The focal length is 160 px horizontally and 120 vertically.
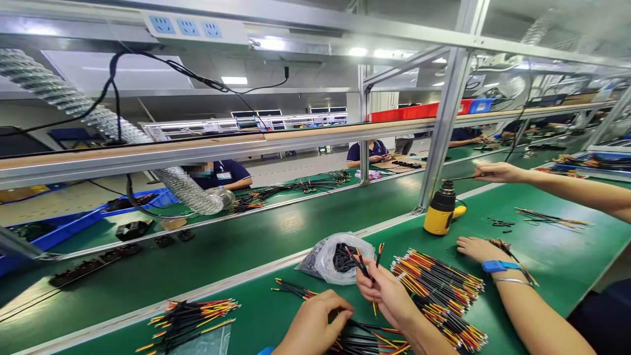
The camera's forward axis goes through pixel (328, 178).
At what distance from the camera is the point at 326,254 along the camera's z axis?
0.422 metres

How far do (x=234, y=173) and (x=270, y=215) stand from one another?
63.5cm

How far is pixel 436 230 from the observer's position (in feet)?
1.807

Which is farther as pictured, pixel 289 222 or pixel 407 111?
pixel 289 222

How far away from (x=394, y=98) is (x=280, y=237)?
4954 mm

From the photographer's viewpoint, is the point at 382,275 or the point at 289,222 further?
the point at 289,222

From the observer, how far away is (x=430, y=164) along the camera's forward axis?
1.947 ft

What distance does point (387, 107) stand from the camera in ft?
14.873

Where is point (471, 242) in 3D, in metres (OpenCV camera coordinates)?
(0.426, 0.254, 0.467)

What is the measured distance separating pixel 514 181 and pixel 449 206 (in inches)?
7.05

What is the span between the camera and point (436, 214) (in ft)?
1.715

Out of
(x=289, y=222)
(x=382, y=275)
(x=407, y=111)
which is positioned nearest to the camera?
(x=382, y=275)

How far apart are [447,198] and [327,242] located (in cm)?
41.1

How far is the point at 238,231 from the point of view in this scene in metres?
0.775

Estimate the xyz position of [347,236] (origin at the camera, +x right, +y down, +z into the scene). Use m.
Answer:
(0.055, 0.224, 0.456)

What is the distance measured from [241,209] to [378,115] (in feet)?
3.293

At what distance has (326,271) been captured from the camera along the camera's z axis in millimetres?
405

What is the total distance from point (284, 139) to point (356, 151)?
116.9 cm

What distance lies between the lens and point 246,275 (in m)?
0.470

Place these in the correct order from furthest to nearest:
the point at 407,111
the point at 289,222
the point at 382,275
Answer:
the point at 289,222
the point at 407,111
the point at 382,275

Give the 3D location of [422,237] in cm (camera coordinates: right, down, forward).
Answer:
(35.6, 29.4, 59.1)

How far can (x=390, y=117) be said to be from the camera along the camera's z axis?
2.392 feet
